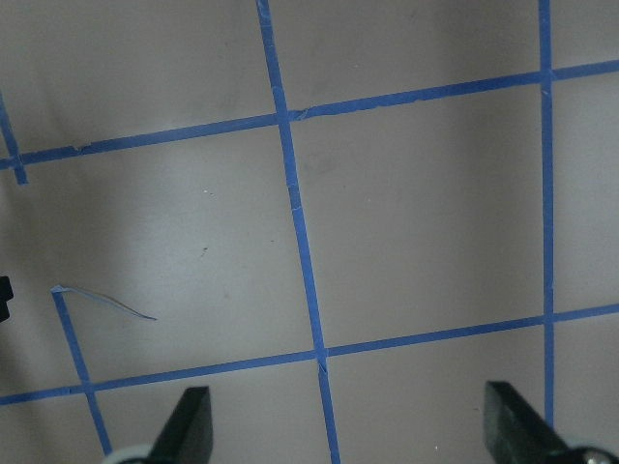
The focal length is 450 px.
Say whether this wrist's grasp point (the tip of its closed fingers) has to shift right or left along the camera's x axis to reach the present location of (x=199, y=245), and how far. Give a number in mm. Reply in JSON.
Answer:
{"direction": "left", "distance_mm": 119}

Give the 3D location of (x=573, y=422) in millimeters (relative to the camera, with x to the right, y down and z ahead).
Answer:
(291, 213, 498)

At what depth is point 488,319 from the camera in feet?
1.516

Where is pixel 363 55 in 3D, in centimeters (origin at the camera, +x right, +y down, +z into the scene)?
(4.5, -15.4, 39.2)

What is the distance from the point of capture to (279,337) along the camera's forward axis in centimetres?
46.1

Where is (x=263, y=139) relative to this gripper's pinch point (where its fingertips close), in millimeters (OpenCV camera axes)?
(-55, -142, 248)

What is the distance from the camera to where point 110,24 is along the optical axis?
14.96 inches

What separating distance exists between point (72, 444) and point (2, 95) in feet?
1.196

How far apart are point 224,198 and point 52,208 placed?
0.161 meters

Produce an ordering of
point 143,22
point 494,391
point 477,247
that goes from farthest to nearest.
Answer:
1. point 477,247
2. point 143,22
3. point 494,391

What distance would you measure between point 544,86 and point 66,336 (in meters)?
0.517

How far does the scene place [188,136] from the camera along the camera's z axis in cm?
40.6

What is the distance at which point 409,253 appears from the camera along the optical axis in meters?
0.441

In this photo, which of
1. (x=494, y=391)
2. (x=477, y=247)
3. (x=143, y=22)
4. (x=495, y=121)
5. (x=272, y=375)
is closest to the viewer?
(x=494, y=391)

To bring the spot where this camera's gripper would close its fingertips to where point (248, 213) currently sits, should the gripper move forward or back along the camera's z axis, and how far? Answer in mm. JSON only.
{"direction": "forward", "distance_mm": 266}

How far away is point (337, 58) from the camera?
15.43 inches

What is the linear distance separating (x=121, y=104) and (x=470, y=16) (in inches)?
12.34

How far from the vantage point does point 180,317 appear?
1.483 feet

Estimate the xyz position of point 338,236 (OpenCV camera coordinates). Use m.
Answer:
(0.026, 0.004, 0.434)

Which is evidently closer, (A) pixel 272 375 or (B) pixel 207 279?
(B) pixel 207 279

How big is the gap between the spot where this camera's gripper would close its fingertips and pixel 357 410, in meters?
0.355

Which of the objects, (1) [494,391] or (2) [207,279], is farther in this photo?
(2) [207,279]

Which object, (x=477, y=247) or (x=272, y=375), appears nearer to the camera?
(x=477, y=247)

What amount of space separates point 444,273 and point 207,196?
0.242 meters

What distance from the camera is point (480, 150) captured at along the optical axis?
0.416 metres

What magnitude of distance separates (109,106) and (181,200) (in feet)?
0.334

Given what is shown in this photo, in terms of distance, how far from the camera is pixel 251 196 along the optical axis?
422 mm
